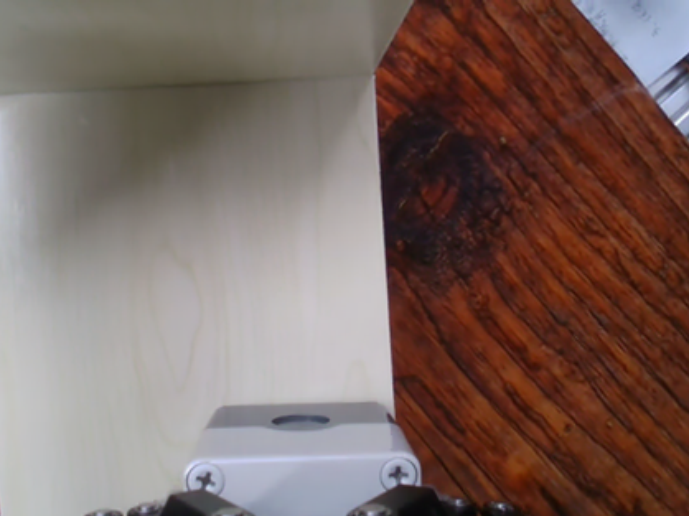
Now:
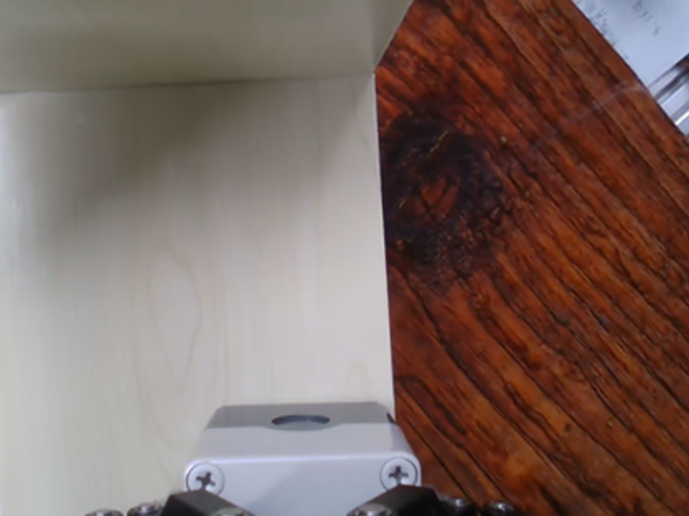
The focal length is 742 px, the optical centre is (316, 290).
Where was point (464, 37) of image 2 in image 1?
[463, 37]
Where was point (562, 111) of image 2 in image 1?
[562, 111]
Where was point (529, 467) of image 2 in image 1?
[529, 467]
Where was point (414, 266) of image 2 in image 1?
[414, 266]
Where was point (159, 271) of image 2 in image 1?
[160, 271]
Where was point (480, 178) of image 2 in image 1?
[480, 179]
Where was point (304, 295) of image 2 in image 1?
[304, 296]
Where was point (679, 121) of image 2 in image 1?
[679, 121]
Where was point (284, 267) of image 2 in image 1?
[284, 268]
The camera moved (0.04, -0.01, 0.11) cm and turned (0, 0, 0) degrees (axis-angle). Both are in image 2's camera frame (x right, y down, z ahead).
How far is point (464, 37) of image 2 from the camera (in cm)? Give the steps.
In image 1: (463, 37)
Lens distortion: small
Corrected for the turn = (463, 37) rotated by (0, 0, 0) degrees = (463, 37)
Disparity in x = 463 − 464 = -1 px, too small to triangulate
Depth by eye ≈ 56.6 cm
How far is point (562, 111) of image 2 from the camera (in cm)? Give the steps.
In image 1: (562, 111)
Lens distortion: small
Corrected for the turn = (562, 111) rotated by (0, 0, 0) degrees = (562, 111)
Disparity in x = 562 − 562 = 0 px, too small to triangulate
Depth by eye ≈ 57.3 cm
